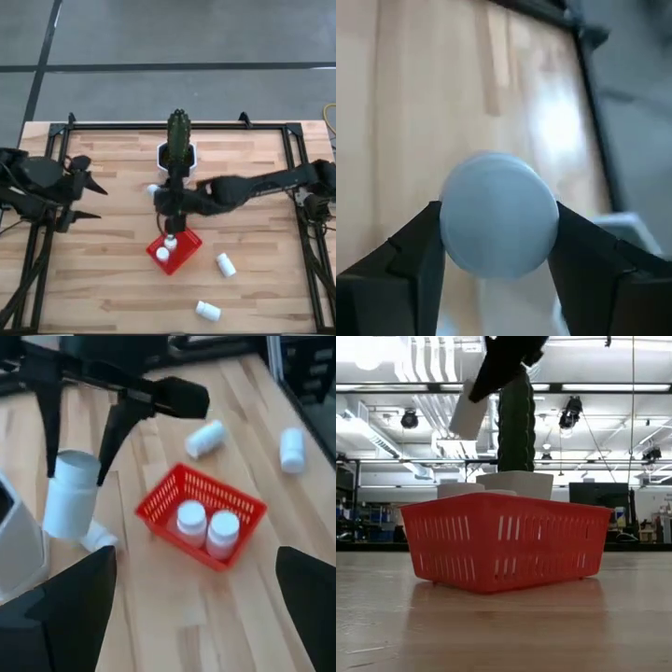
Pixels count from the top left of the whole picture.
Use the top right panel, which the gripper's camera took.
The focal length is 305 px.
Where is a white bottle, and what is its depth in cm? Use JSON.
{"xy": [498, 215], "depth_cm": 8.8}
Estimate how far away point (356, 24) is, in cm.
34.9
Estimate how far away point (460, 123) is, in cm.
37.8
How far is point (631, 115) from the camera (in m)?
2.266
